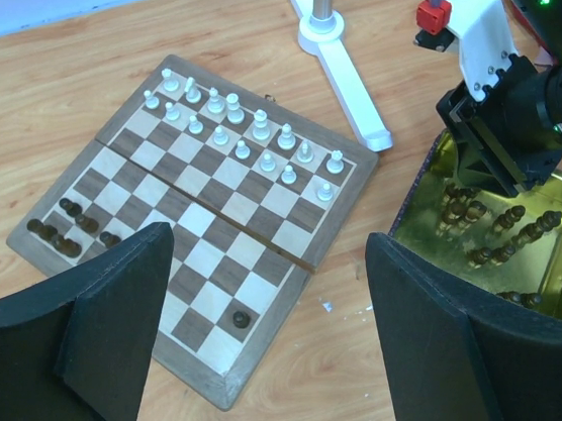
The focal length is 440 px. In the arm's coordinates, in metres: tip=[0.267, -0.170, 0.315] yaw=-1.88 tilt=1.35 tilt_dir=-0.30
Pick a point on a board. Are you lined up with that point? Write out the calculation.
Board: at (153, 174)
Where the gripper would land if it went straight down: (287, 347)
Error right in the image ≈ -0.145 m
Error up in the image ≈ 0.172 m
Image right, in the arm's axes = (cos(yaw), sin(yaw)) = (cos(-1.88), sin(-1.88)) = (-0.304, -0.953)
Image up, in the arm's axes = (-sin(yaw), cos(yaw)) = (0.953, -0.304)
Move = error right × image right + error up × image up = -0.145 × (-0.304, -0.953) + 0.172 × (0.953, -0.304) = (0.208, 0.086) m
Target = tip + move = (0.267, -0.170) + (0.208, 0.086) = (0.475, -0.084) m
Length of the move = √(0.208² + 0.086²) = 0.225 m
Lined up (within 0.02 m)? 0.225 ≥ 0.02, so no
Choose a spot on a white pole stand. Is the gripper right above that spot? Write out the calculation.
White pole stand: at (319, 34)
Where the gripper would land if it went straight down: (287, 347)
Error right in the image ≈ 0.041 m
Error up in the image ≈ 0.361 m
Image right, in the arm's axes = (cos(yaw), sin(yaw)) = (cos(-1.88), sin(-1.88)) = (-0.304, -0.953)
Image up, in the arm's axes = (-sin(yaw), cos(yaw)) = (0.953, -0.304)
Move = error right × image right + error up × image up = 0.041 × (-0.304, -0.953) + 0.361 × (0.953, -0.304) = (0.332, -0.149) m
Target = tip + move = (0.267, -0.170) + (0.332, -0.149) = (0.599, -0.319) m
Length of the move = √(0.332² + (-0.149)²) = 0.364 m
Lined up (within 0.02 m)? 0.364 ≥ 0.02, so no
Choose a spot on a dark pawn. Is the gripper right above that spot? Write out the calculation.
Dark pawn: at (70, 206)
Where the gripper would land if it went straight down: (287, 347)
Error right in the image ≈ -0.220 m
Error up in the image ≈ 0.127 m
Image right, in the arm's axes = (cos(yaw), sin(yaw)) = (cos(-1.88), sin(-1.88)) = (-0.304, -0.953)
Image up, in the arm's axes = (-sin(yaw), cos(yaw)) = (0.953, -0.304)
Move = error right × image right + error up × image up = -0.220 × (-0.304, -0.953) + 0.127 × (0.953, -0.304) = (0.188, 0.171) m
Target = tip + move = (0.267, -0.170) + (0.188, 0.171) = (0.455, 0.001) m
Length of the move = √(0.188² + 0.171²) = 0.254 m
Lined up (within 0.02 m)? 0.254 ≥ 0.02, so no
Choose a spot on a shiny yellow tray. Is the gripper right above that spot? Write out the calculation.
Shiny yellow tray: at (552, 270)
Where the gripper would land if it went straight down: (287, 347)
Error right in the image ≈ 0.263 m
Error up in the image ≈ 0.074 m
Image right, in the arm's axes = (cos(yaw), sin(yaw)) = (cos(-1.88), sin(-1.88)) = (-0.304, -0.953)
Image up, in the arm's axes = (-sin(yaw), cos(yaw)) = (0.953, -0.304)
Move = error right × image right + error up × image up = 0.263 × (-0.304, -0.953) + 0.074 × (0.953, -0.304) = (-0.009, -0.273) m
Target = tip + move = (0.267, -0.170) + (-0.009, -0.273) = (0.258, -0.443) m
Length of the move = √((-0.009)² + (-0.273)²) = 0.273 m
Lined up (within 0.02 m)? 0.273 ≥ 0.02, so no
